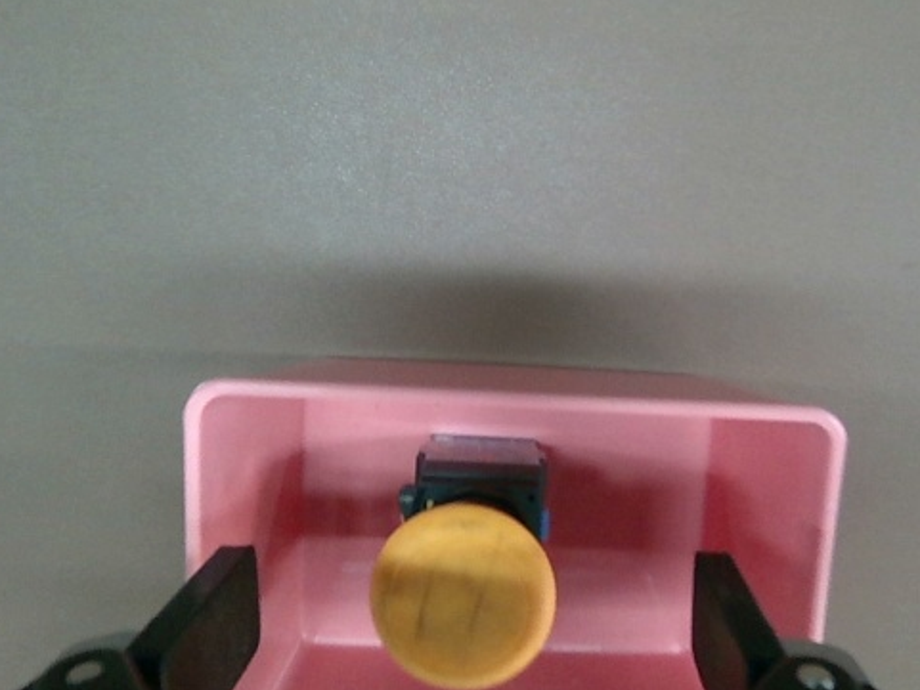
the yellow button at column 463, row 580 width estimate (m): 0.037
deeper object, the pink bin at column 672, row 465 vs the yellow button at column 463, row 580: pink bin
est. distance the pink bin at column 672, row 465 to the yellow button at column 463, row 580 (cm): 10.3
